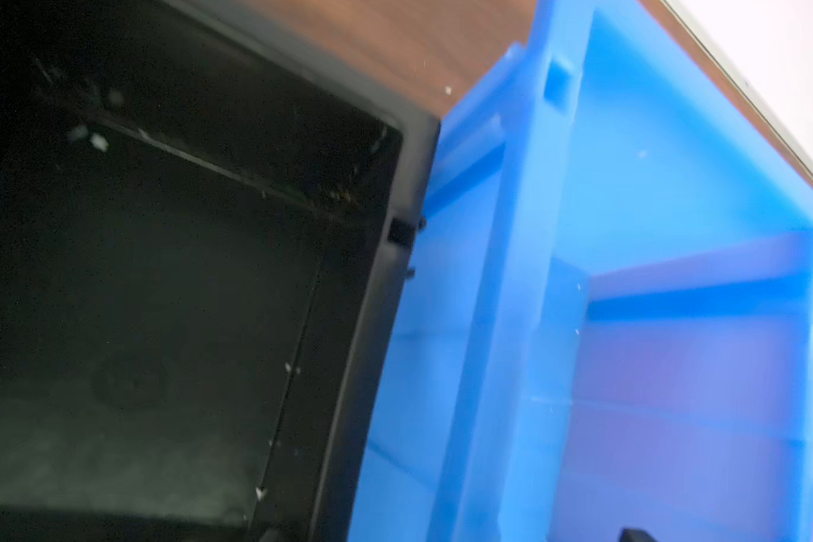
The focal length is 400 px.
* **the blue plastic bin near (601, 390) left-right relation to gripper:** right
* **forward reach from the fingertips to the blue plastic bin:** 11.9 cm
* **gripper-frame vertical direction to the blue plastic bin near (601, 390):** down
